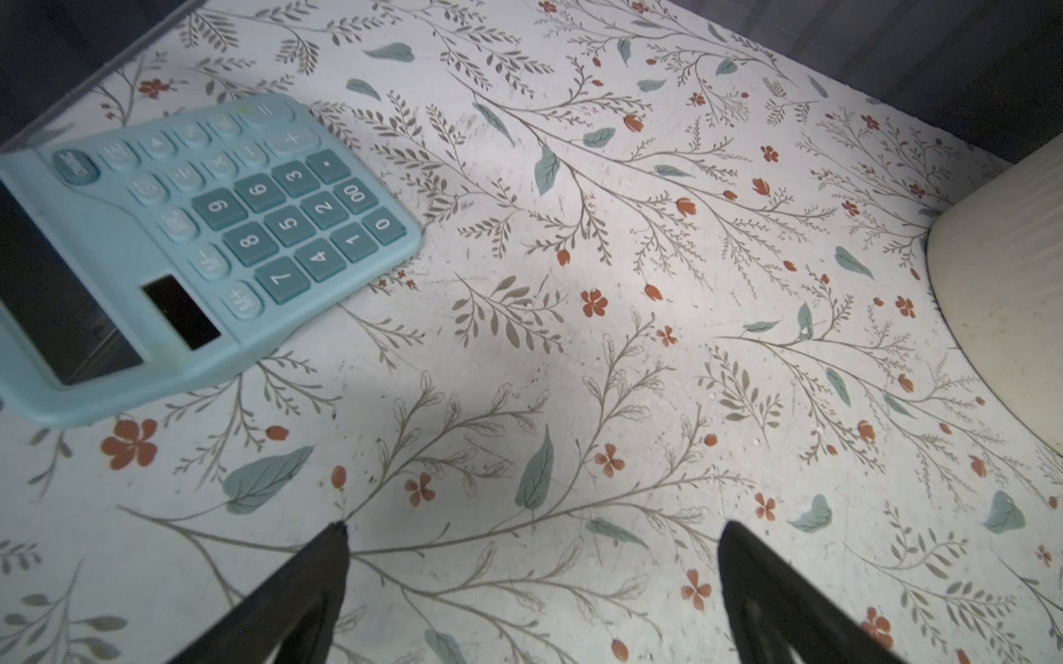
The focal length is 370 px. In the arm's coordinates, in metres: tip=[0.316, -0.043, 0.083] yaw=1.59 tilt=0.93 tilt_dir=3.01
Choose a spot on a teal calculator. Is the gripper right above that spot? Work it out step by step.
Teal calculator: pixel (190, 229)
Going straight down, the gripper lands at: (494, 539)
Gap right in the image ~ -0.132 m
Gap up in the image ~ 0.108 m
Image right, in the arm's axes = (cos(yaw), sin(yaw)) = (cos(1.59), sin(1.59)) = (-0.019, 1.000)
Image up, in the arm's axes = (-sin(yaw), cos(yaw)) = (-1.000, -0.019)
Move = gap right * image right + gap up * image up = -0.132 * (-0.019, 1.000) + 0.108 * (-1.000, -0.019) = (-0.105, -0.134) m
Goal = tip + move = (0.316, -0.043) + (-0.105, -0.134) = (0.211, -0.177) m
Length of the move = sqrt((-0.105)**2 + (-0.134)**2) = 0.170 m
Lined up (within 0.02 m)? 0.170 >= 0.02, so no
